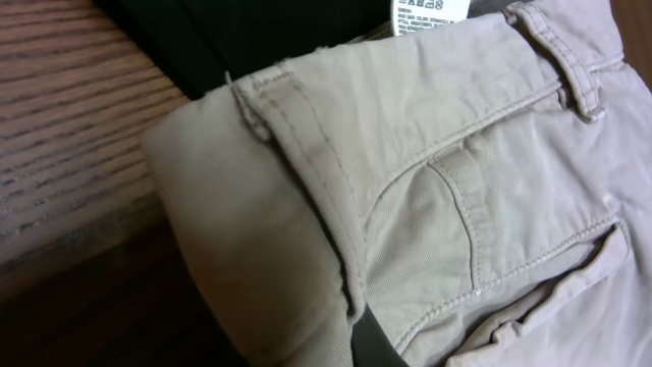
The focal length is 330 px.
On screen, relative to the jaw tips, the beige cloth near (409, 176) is higher.
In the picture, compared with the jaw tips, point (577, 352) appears lower.
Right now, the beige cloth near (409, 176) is 55 millimeters from the gripper tips.
